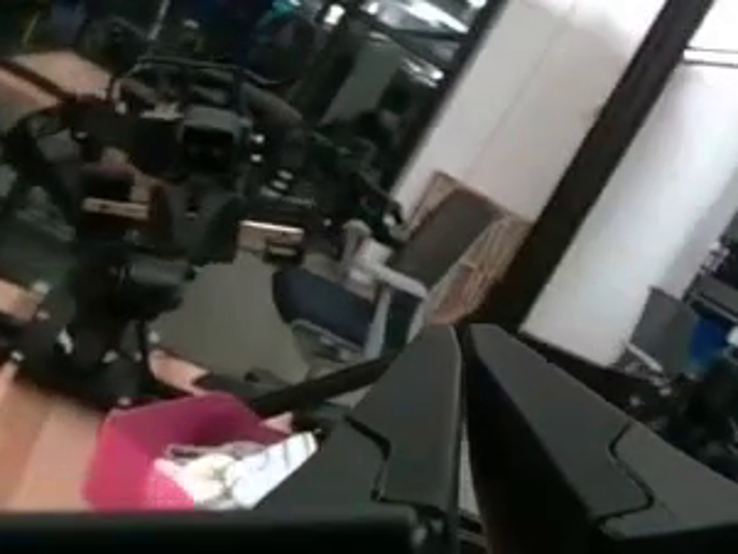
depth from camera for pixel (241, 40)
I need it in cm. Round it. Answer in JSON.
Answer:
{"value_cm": 342}
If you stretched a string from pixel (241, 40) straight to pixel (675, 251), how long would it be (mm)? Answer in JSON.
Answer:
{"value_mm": 2584}
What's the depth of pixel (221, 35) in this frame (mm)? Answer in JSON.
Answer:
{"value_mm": 3410}
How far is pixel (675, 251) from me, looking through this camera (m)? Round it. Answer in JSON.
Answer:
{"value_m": 4.34}
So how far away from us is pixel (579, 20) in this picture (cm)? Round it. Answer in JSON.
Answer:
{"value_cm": 454}
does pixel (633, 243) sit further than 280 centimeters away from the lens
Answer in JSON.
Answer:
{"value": true}
